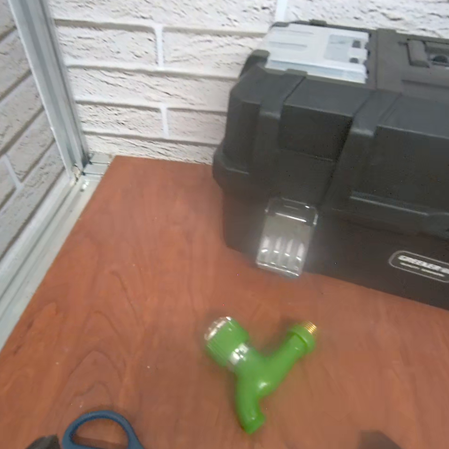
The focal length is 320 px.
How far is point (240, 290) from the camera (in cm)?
34.4
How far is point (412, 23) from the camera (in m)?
0.357
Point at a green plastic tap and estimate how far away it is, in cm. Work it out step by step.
Position in the image: (261, 371)
Endpoints: (208, 330), (282, 380)
Span in the image = sqrt((282 - 208)**2 + (380 - 330)**2) = 89 px
Real span ~ 7.3 cm
Depth = focal length * real span / span in the image = 320 * 7.3 / 89 = 26.2 cm
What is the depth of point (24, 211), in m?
0.440
